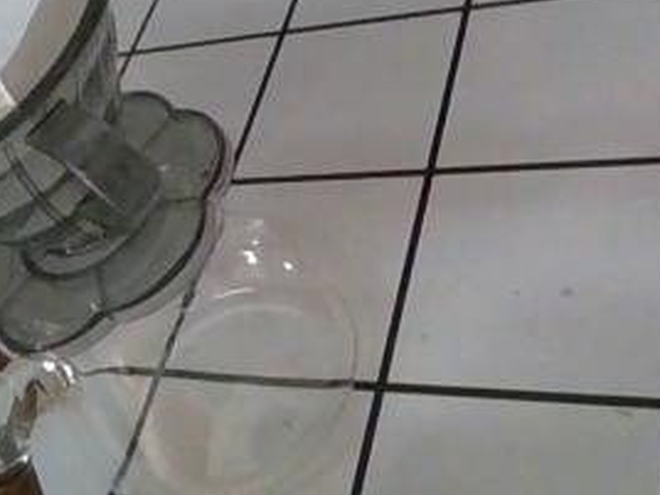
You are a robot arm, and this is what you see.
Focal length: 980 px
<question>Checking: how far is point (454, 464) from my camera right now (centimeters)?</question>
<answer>33.3 cm</answer>
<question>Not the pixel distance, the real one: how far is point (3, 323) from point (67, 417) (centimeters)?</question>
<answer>13.2 cm</answer>
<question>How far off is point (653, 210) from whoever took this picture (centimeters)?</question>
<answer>36.2 cm</answer>
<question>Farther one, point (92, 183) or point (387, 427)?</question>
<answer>Point (387, 427)</answer>
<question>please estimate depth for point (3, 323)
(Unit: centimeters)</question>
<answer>28.5 cm</answer>
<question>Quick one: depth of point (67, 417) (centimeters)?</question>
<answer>40.7 cm</answer>
